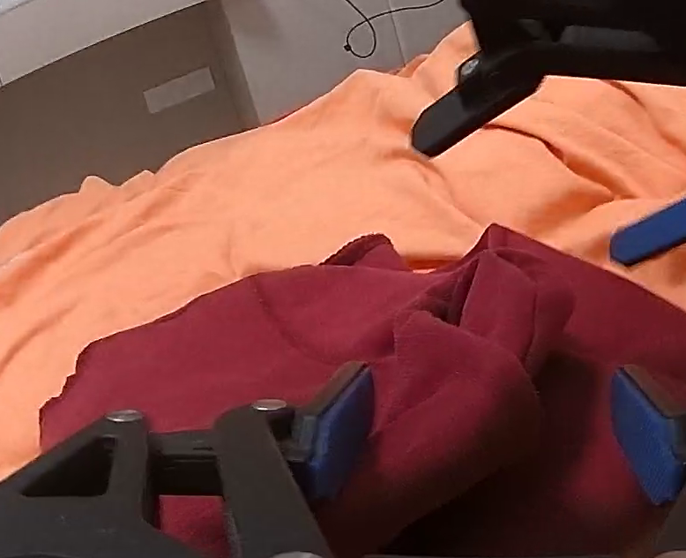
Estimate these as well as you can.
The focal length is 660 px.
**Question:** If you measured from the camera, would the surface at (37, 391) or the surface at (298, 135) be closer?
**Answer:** The surface at (37, 391)

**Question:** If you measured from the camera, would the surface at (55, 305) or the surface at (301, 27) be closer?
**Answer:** The surface at (55, 305)

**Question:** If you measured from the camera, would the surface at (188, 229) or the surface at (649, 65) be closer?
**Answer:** The surface at (649, 65)

